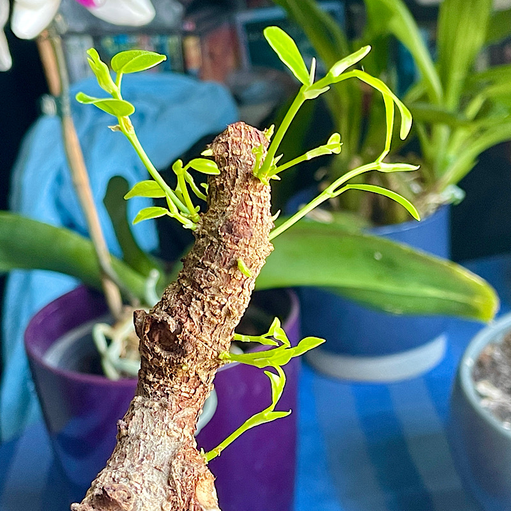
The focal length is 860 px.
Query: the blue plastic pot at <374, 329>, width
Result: 123 millimetres
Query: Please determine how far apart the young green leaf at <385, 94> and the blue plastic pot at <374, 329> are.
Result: 423 millimetres
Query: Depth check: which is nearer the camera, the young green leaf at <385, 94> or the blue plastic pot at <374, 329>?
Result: The young green leaf
